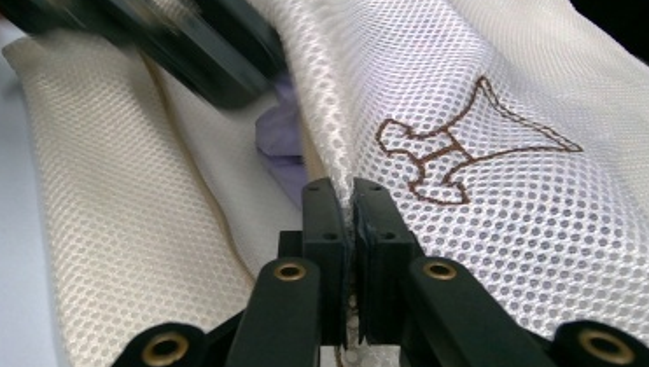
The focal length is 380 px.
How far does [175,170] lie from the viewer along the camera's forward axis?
0.196m

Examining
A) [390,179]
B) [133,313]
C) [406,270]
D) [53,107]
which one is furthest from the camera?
[53,107]

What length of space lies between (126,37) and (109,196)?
0.330 ft

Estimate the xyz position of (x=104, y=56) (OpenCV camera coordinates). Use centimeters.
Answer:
(-13.0, -7.5, 21.8)

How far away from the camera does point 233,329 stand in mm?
63

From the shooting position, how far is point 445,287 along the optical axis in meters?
0.064

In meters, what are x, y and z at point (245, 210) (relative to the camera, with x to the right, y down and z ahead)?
(-0.041, 0.014, 0.197)

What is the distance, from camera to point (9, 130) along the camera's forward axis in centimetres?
19.1

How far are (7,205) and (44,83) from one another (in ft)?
0.257

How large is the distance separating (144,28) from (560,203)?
5.08 inches

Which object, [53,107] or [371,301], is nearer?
[371,301]

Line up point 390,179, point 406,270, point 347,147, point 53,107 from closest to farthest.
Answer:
1. point 406,270
2. point 347,147
3. point 390,179
4. point 53,107

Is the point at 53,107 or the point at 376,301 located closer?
the point at 376,301

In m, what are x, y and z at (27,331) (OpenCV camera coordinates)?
(-0.118, 0.058, 0.144)

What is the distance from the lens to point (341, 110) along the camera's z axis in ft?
0.336

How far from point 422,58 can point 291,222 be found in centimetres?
10.3

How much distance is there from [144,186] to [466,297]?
171 mm

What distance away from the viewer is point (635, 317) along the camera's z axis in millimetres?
101

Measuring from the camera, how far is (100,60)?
0.217 metres

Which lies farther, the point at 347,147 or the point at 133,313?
the point at 133,313

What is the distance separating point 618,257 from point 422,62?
0.368ft

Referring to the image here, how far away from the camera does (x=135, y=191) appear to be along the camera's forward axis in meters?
0.185

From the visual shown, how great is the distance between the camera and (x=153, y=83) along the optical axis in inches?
8.70
